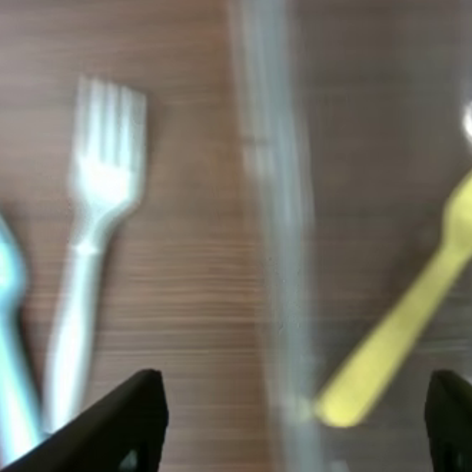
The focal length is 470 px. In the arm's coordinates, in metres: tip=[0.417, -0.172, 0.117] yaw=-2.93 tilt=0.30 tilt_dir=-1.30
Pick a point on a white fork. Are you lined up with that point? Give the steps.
White fork: pixel (107, 156)
Going straight down, the gripper lands at: (304, 255)
Gap right in the picture: about -0.089 m
Gap up in the picture: about 0.046 m
Picture right, in the arm's axes = (cos(yaw), sin(yaw)) = (cos(-2.93), sin(-2.93)) = (-0.978, -0.210)
Picture up, in the arm's axes = (-sin(yaw), cos(yaw)) = (0.210, -0.978)
Move = gap right * picture right + gap up * picture up = -0.089 * (-0.978, -0.210) + 0.046 * (0.210, -0.978) = (0.097, -0.026) m
Target = tip + move = (0.417, -0.172) + (0.097, -0.026) = (0.514, -0.198) m
Distance to move = sqrt(0.097^2 + (-0.026)^2) = 0.100 m
Lined up (within 0.02 m)? 0.100 >= 0.02, so no
